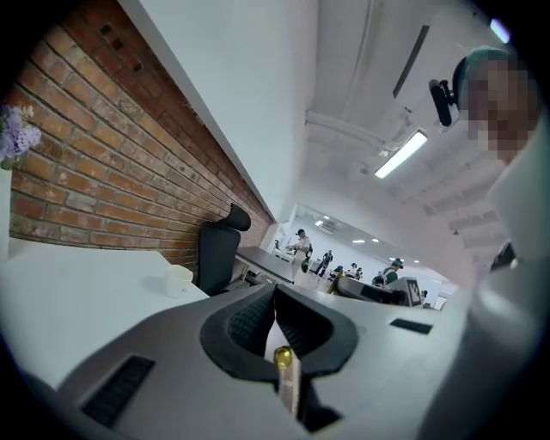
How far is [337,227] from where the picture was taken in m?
4.75

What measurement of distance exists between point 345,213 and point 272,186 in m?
2.38

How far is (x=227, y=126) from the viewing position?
53.4 centimetres

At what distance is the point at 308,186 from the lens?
3.29 m

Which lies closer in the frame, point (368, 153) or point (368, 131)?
point (368, 131)

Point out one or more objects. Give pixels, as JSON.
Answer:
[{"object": "red-brick wall", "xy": [104, 155]}]

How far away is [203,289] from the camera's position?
764 mm

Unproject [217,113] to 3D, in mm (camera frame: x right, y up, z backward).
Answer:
(-247, 462, -442)

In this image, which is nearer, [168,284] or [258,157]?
[168,284]

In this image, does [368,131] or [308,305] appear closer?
[308,305]

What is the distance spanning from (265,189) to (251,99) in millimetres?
901

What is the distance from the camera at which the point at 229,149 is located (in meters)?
0.68

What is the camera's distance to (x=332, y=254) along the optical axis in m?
4.86

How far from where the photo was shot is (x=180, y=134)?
459mm

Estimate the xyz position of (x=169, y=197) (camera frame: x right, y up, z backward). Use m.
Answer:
(-0.536, 0.115, -0.553)

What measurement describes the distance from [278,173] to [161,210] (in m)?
1.36

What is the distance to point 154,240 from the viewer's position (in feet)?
1.76

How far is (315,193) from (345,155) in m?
1.20
